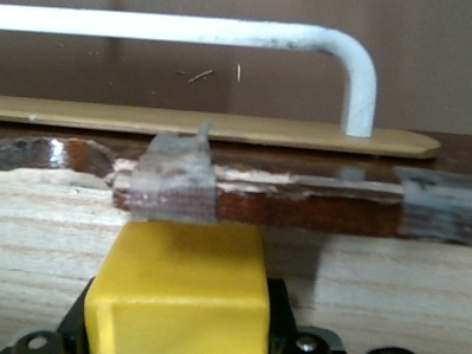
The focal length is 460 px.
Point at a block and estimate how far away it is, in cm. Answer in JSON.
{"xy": [181, 319], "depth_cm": 12.0}
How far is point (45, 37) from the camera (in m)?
0.292
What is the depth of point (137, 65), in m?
0.289
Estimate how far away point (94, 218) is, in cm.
18.5
